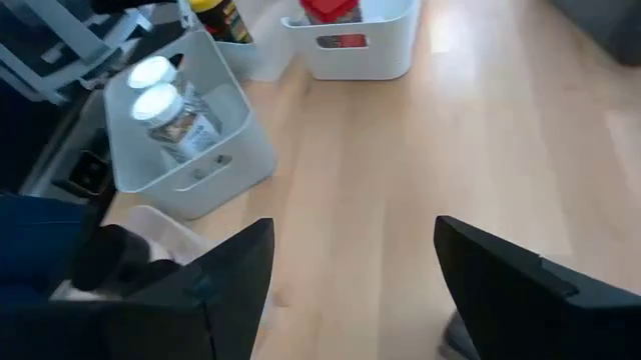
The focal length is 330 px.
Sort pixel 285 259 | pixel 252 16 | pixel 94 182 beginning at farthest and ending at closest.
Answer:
pixel 252 16
pixel 94 182
pixel 285 259

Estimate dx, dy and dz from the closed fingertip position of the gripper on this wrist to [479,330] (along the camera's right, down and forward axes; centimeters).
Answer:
(3.0, 2.0, -2.7)

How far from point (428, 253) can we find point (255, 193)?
0.181 meters

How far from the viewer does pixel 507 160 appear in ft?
0.950

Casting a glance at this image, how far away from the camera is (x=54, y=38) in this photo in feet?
4.305

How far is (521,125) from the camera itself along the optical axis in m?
0.304

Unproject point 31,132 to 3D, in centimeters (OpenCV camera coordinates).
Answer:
(-140.8, -23.0, 157.9)

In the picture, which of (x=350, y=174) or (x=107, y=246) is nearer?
(x=107, y=246)

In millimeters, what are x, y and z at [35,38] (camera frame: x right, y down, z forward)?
(-1127, -562, 1284)

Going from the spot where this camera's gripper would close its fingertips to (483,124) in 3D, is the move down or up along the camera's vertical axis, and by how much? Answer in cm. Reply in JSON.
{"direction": "up", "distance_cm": 7.2}

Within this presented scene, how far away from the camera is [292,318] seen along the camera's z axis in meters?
0.269

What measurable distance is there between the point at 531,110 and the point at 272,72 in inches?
11.79

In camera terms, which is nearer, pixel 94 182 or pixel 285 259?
pixel 285 259

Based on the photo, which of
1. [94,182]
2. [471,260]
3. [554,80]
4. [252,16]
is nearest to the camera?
[471,260]

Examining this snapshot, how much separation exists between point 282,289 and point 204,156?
0.442ft

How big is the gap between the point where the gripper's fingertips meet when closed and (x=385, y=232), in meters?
0.185

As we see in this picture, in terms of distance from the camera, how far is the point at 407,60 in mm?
358

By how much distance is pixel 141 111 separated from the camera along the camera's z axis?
28.6cm

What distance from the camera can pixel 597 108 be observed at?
292mm

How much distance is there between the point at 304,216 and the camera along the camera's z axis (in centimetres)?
31.5

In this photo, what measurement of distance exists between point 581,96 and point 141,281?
0.393 metres

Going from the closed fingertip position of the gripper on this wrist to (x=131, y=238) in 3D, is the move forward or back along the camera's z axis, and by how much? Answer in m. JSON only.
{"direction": "forward", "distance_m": 0.103}

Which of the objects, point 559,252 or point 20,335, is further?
point 559,252

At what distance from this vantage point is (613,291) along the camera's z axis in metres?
0.060

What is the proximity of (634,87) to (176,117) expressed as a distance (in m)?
0.416

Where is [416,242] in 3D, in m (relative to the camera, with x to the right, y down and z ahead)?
(0.082, 0.053, 0.274)

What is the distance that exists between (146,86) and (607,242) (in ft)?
1.325
